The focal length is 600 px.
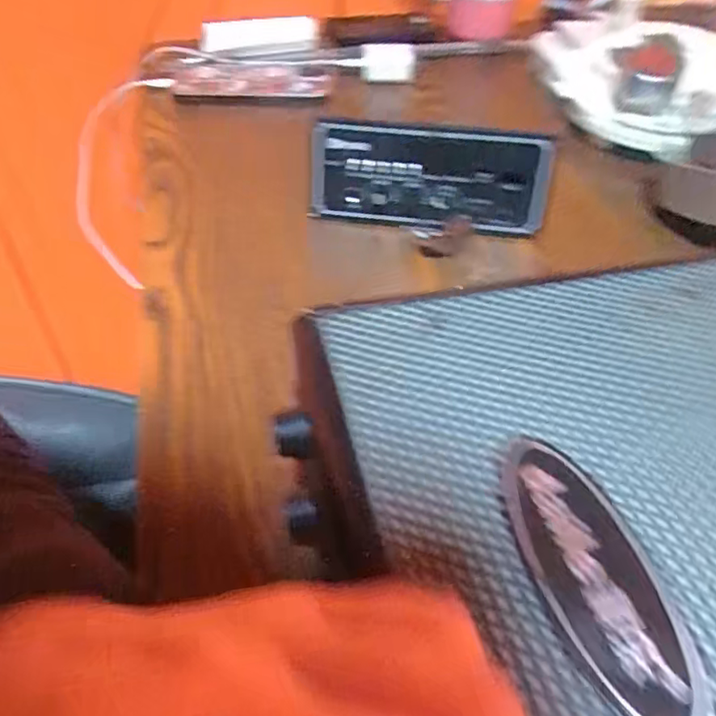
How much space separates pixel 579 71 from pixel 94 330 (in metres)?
0.845

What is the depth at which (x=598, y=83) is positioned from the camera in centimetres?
43.6

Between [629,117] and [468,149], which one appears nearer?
[468,149]

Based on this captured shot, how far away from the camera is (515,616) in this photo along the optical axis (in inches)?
5.00

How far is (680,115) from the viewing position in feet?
1.396

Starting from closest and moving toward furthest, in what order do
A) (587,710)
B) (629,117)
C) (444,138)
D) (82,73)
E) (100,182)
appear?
(587,710)
(444,138)
(629,117)
(82,73)
(100,182)

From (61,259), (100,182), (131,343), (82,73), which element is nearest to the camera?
(82,73)

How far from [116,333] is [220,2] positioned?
0.631 meters

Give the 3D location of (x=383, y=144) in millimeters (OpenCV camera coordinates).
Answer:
(15, -127, 358)

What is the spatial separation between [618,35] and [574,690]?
19.11 inches

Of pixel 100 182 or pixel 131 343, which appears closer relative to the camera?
pixel 100 182

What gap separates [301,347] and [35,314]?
957mm

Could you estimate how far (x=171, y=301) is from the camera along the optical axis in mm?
366

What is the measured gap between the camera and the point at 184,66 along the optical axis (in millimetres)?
549

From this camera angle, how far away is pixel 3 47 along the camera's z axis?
29.31 inches

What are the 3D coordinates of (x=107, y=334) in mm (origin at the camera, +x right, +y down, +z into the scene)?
(-423, -39, 1019)

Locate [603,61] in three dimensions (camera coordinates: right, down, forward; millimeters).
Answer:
(179, -217, 440)

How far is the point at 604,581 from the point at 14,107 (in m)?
0.942

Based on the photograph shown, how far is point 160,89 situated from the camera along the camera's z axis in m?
0.532

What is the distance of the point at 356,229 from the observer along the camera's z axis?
0.397 m

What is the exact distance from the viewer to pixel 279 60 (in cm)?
54.4

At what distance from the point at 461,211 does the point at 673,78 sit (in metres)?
0.198

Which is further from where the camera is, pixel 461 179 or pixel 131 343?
pixel 131 343
